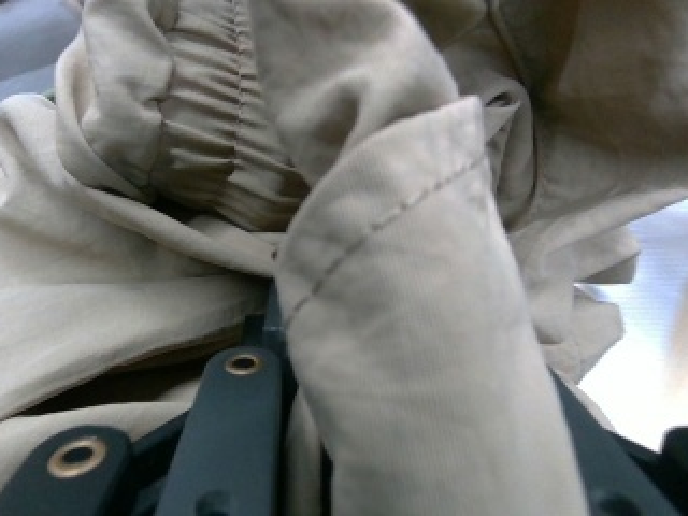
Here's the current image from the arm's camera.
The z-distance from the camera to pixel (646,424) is 0.394 metres.
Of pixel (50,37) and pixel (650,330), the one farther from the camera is pixel (50,37).
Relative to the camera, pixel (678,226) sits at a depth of 0.545 metres.
